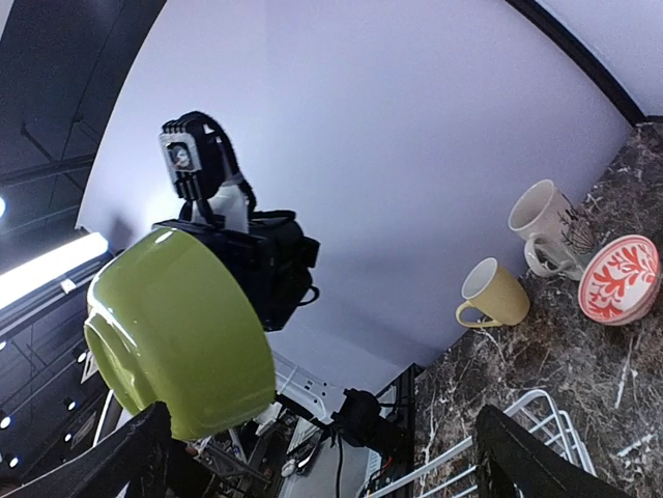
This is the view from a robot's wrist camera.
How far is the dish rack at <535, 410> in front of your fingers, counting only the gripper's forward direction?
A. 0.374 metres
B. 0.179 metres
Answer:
B. 0.179 metres
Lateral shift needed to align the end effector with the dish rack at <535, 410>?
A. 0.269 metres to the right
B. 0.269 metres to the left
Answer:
A. 0.269 metres to the right
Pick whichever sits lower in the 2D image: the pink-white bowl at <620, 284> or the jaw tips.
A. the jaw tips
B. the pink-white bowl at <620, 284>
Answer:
A. the jaw tips
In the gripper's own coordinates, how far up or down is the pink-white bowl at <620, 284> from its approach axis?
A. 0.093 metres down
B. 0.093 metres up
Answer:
A. 0.093 metres down
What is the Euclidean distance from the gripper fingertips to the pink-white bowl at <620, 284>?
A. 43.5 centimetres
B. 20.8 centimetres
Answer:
A. 43.5 centimetres
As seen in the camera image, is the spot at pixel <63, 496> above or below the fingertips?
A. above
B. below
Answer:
B. below
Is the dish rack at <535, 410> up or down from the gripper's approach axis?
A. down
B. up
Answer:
A. down
